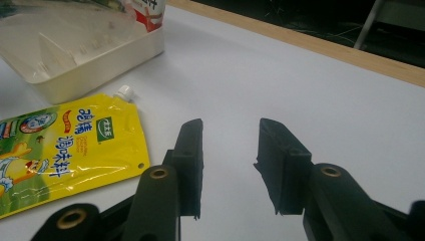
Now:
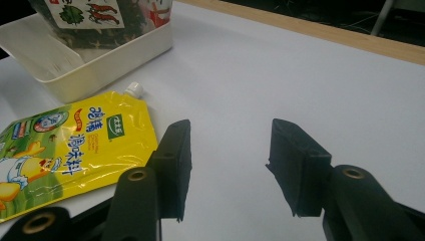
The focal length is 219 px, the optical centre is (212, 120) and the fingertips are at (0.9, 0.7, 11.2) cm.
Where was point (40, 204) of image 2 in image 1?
[26, 206]
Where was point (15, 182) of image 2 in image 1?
[0, 183]
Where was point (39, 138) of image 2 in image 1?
[25, 139]
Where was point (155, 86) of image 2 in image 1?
[145, 90]
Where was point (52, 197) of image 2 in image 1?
[38, 199]
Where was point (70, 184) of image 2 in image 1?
[58, 186]
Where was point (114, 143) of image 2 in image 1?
[103, 146]
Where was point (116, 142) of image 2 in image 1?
[105, 144]
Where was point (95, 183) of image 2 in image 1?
[83, 185]
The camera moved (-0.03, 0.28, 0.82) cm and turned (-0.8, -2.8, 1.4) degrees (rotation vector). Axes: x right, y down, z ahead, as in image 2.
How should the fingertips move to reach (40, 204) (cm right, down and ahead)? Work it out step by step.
Match in image 1: (26, 206)
Lens distortion: small
Corrected for the turn = (26, 206) rotated by (0.8, 2.8, -1.4) degrees = (47, 203)
Parallax in x = 47 - 40 = 7 px, too small to triangulate
Depth by eye ≈ 21.4 cm
Right of the camera ≈ -17.0 cm
Down from the camera ≈ 8.3 cm
Offset = (right, down, depth) - fingertips = (-17.0, 8.3, 21.4) - (0.9, 0.7, 11.2) = (-17.9, 7.6, 10.2) cm
Between the fingers? no
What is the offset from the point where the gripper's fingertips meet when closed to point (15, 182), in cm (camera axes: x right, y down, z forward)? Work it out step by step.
Match in image 1: (0, 183)
Lens distortion: small
Corrected for the turn = (0, 183) rotated by (0.8, 2.8, -1.4) degrees = (22, 182)
Parallax in x = 22 - 15 = 7 px, too small to triangulate
Depth by eye ≈ 22.2 cm
Right of the camera ≈ -20.2 cm
Down from the camera ≈ 6.3 cm
Offset = (right, down, depth) - fingertips = (-20.2, 6.3, 22.2) - (0.9, 0.7, 11.2) = (-21.1, 5.6, 11.0) cm
Between the fingers? no
